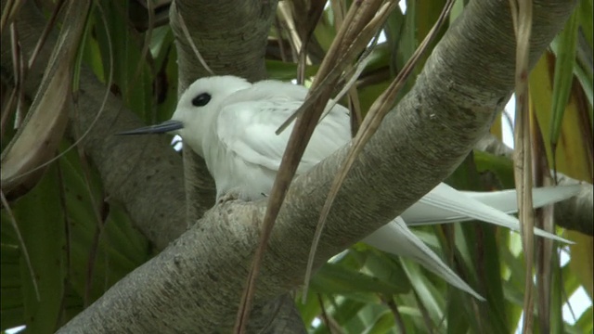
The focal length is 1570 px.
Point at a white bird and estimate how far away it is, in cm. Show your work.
Location: (257, 161)
Edges: (175, 109), (561, 239)
Span in the image = √((561 − 175)² + (239 − 109)²) = 407 px
True span ≈ 24.0 cm
Distance = focal length × true span ÷ span in the image = 1570 × 24.0 ÷ 407 = 92.6 cm
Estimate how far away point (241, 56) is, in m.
0.896
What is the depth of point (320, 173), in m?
0.695
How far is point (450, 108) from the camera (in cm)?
64.8
